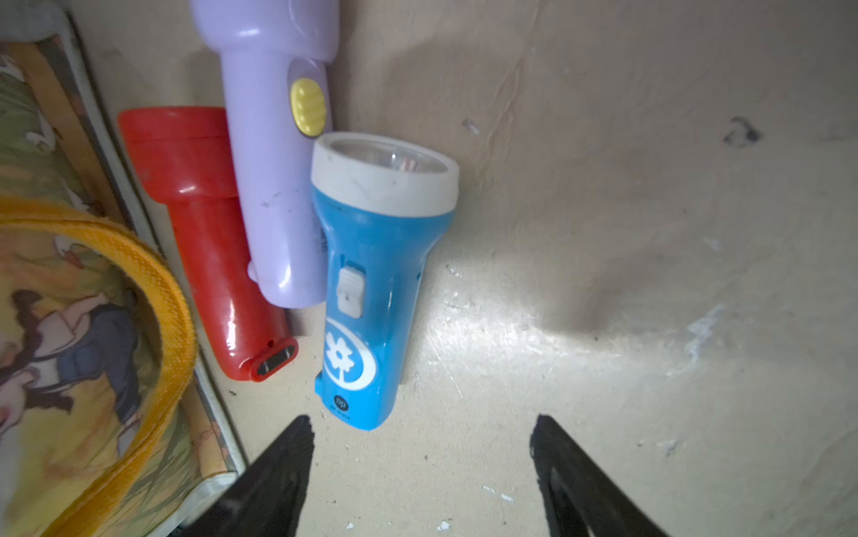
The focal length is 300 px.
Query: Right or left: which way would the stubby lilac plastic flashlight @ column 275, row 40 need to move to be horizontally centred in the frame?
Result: right
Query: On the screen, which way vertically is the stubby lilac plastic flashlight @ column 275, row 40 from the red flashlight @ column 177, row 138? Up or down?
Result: up
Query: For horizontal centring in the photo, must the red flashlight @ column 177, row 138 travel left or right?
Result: right
